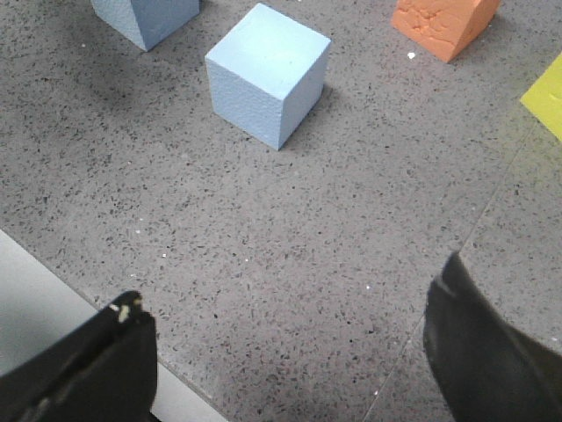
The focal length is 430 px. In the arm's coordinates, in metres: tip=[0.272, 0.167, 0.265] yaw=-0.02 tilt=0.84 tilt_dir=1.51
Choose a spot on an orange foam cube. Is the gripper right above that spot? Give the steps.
Orange foam cube: pixel (443, 26)
Going straight down, the gripper lands at: (277, 378)
Error right in the picture ≈ 0.129 m
Error up in the picture ≈ 0.247 m
Picture right, in the arm's axes = (cos(yaw), sin(yaw)) = (cos(-0.02), sin(-0.02)) = (1.000, -0.020)
Picture up, in the arm's axes = (-sin(yaw), cos(yaw)) = (0.020, 1.000)
Move = error right * picture right + error up * picture up = 0.129 * (1.000, -0.020) + 0.247 * (0.020, 1.000) = (0.134, 0.244) m
Goal = tip + move = (0.272, 0.167) + (0.134, 0.244) = (0.406, 0.411) m
Length of the move = sqrt(0.134^2 + 0.244^2) = 0.278 m
Lined up (within 0.02 m)? 0.278 >= 0.02, so no
